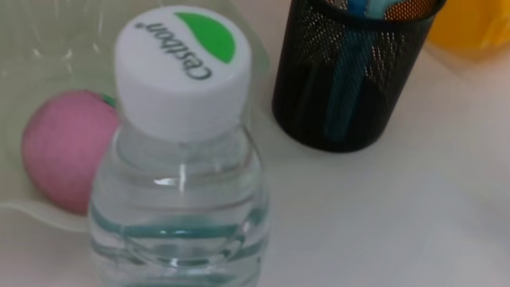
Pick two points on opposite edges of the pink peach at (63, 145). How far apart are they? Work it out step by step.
Actual size ≈ 5.7 cm
Opposite edges: (45, 196), (84, 90)
Size in pixels = sqrt((84 - 45)^2 + (196 - 90)^2) = 113 px
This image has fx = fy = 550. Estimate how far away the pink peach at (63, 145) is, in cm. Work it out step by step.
Depth = focal length * actual size / size in pixels = 550 * 5.7 / 113 = 27.7 cm
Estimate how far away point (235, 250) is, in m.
0.17
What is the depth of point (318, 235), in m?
0.31
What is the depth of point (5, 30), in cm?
35.1
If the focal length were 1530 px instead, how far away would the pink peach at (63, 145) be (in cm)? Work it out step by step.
Depth = focal length * actual size / size in pixels = 1530 * 5.7 / 113 = 77.2 cm
